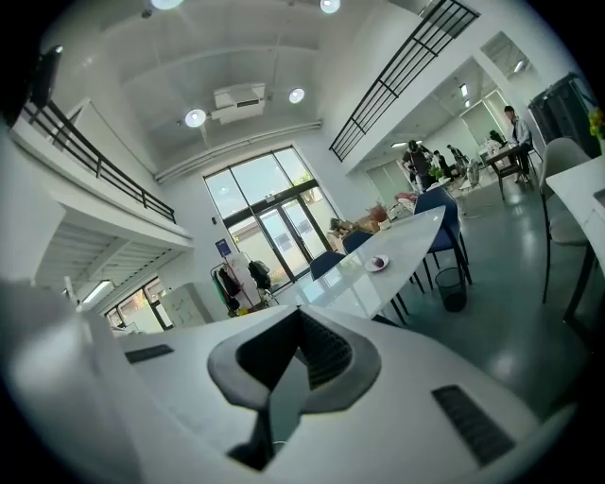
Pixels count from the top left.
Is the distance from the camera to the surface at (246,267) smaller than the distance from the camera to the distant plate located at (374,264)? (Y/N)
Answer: N
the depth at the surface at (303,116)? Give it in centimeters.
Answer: approximately 482.0 cm
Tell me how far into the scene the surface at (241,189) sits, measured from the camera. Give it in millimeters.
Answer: approximately 4336 mm
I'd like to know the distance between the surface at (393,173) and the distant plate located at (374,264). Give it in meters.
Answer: approximately 7.487 m
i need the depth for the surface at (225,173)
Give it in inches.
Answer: approximately 168.7 in
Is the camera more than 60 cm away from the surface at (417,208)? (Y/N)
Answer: Y
